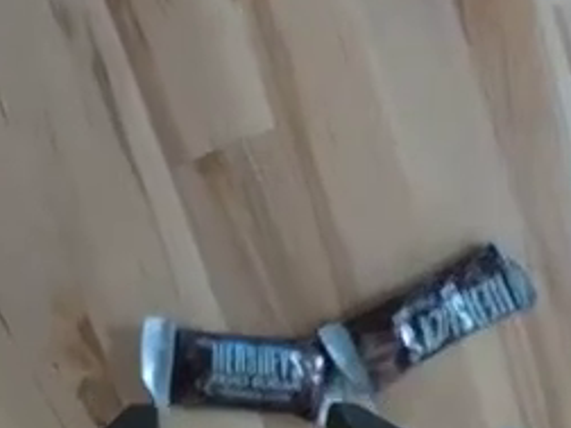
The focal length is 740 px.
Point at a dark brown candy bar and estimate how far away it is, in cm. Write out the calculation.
Pixel: (474, 293)
Opposite edges: (412, 284), (444, 346)
Size in pixels = √((444 − 412)² + (346 − 284)²) = 70 px
True size ≈ 2.6 cm
Distance from the camera = focal length × true size / size in pixels = 740 × 2.6 / 70 = 27.5 cm
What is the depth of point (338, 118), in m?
0.28
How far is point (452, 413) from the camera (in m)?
0.29
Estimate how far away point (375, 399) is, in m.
0.28
